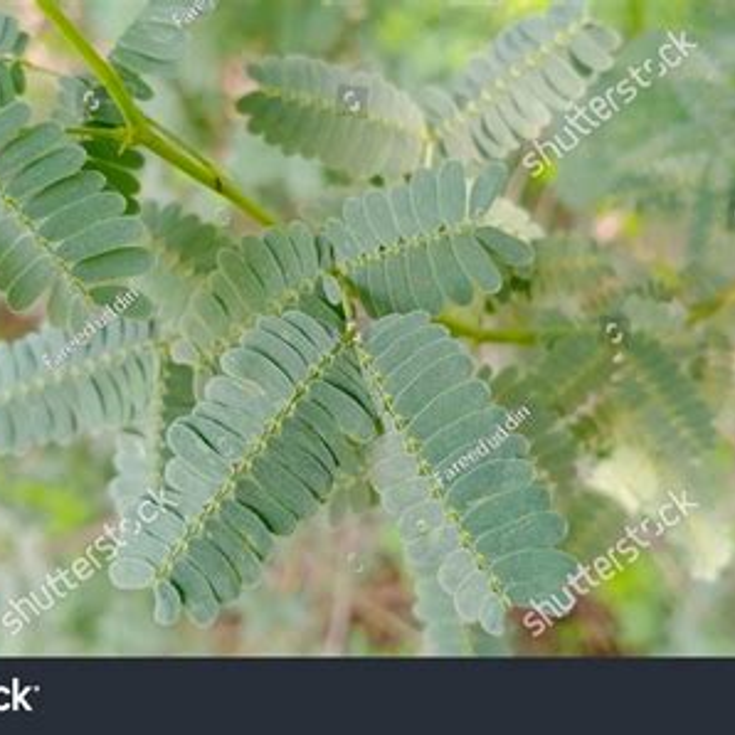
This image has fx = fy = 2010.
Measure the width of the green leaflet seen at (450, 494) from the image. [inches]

0.8 inches

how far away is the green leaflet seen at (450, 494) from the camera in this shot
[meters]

0.267 meters

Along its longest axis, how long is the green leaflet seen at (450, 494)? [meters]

0.042 meters

